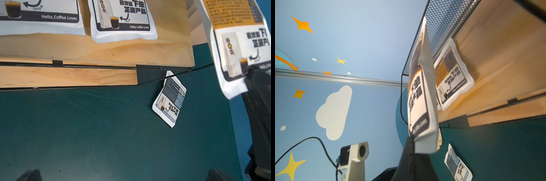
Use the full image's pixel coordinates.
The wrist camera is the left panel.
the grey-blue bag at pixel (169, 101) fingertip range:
0.386 m.
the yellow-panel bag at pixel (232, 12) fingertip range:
0.144 m.
